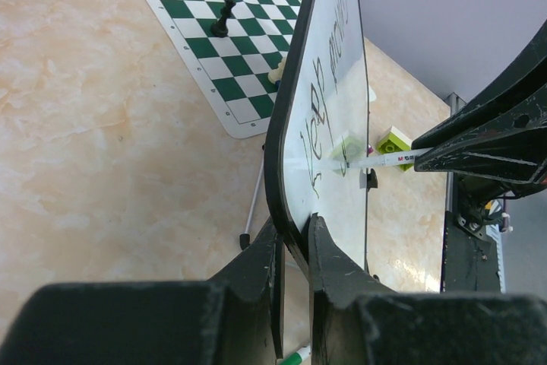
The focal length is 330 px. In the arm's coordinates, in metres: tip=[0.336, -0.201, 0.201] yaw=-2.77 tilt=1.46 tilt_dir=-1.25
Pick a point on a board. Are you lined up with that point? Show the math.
Board: pixel (230, 61)
Spot straight below the gripper: (295, 225)
Error right in the picture ≈ -0.013 m
Error up in the picture ≈ 0.335 m
Picture right, in the arm's axes = (cos(yaw), sin(yaw)) = (cos(-2.77), sin(-2.77)) = (-0.932, -0.363)
Picture up, in the arm's axes = (-sin(yaw), cos(yaw)) = (0.363, -0.932)
Move = error right × picture right + error up × picture up = -0.013 × (-0.932, -0.363) + 0.335 × (0.363, -0.932) = (0.134, -0.308) m
Goal = tip + move = (0.336, -0.201) + (0.134, -0.308) = (0.470, -0.509) m
Distance to move = √(0.134² + (-0.308)²) = 0.336 m
Lined up (within 0.02 m)? 0.336 ≥ 0.02, so no
